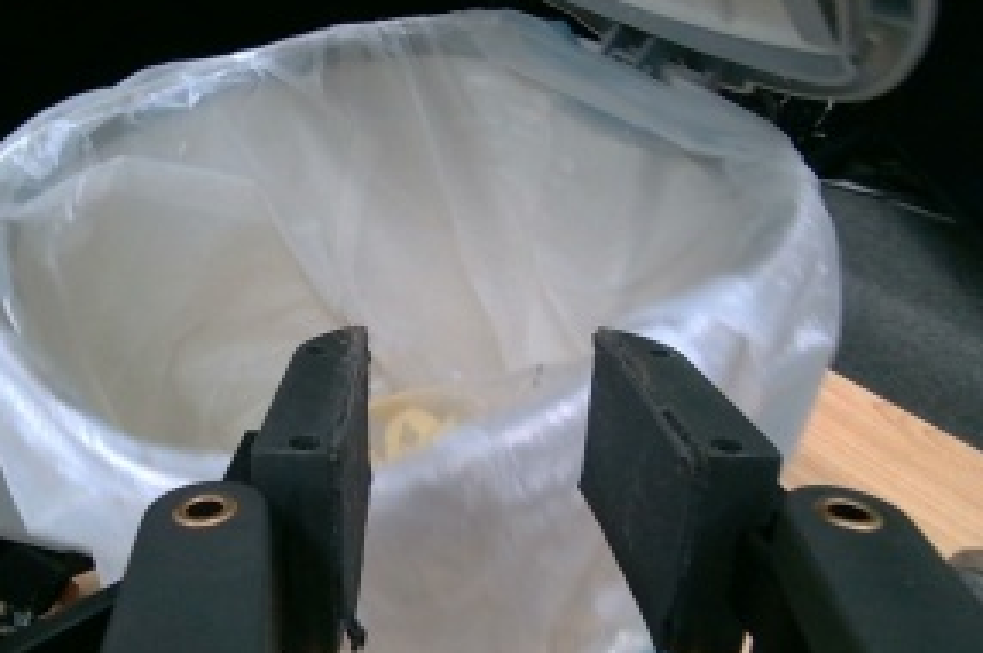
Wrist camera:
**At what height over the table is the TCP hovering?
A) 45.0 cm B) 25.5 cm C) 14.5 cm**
B)

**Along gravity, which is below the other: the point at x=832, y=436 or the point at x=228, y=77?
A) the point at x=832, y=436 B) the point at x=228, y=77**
A)

